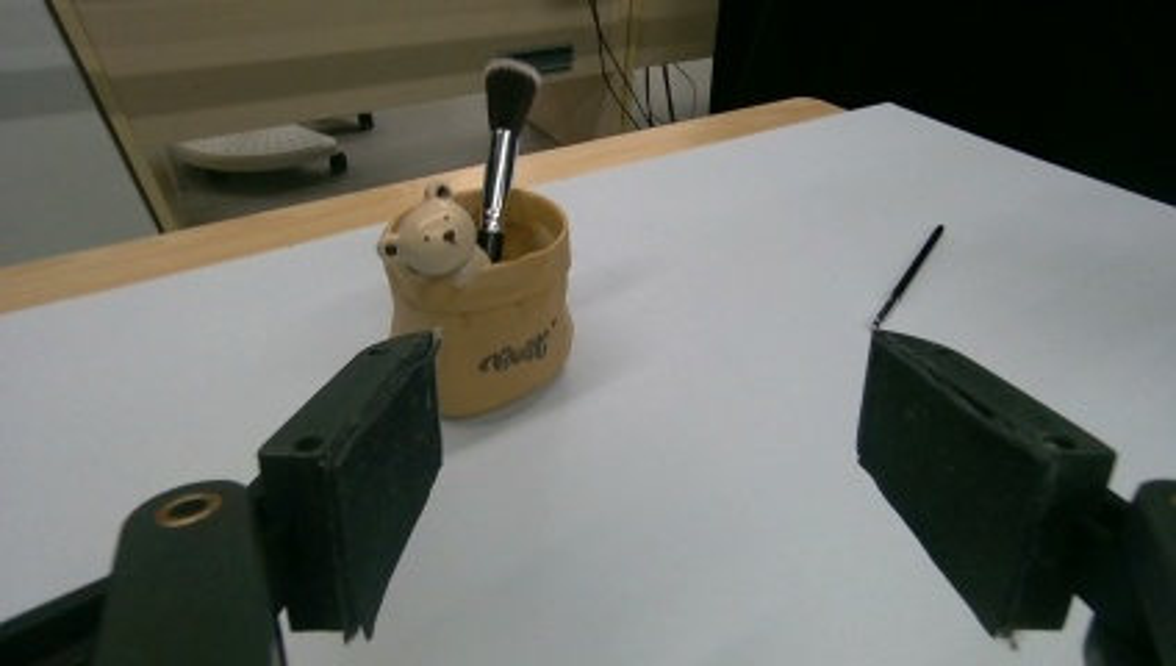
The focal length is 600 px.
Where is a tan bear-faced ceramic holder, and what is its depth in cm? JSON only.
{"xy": [492, 303], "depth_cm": 23.8}
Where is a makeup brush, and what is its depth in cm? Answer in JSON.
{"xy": [511, 76], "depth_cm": 26.5}
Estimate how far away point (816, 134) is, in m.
0.557
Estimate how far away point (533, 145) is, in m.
2.003
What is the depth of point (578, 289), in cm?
35.4
